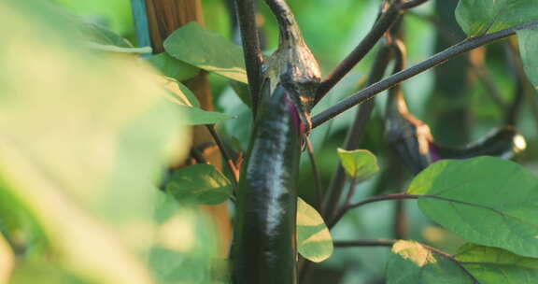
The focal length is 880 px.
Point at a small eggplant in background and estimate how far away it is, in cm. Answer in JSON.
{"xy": [430, 150], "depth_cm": 65.4}
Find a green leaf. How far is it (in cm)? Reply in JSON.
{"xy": [206, 51], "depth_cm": 55.6}
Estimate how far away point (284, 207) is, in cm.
45.3
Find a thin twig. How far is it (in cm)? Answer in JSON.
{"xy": [355, 134], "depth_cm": 65.4}
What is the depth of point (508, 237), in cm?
52.2
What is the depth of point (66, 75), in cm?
32.9
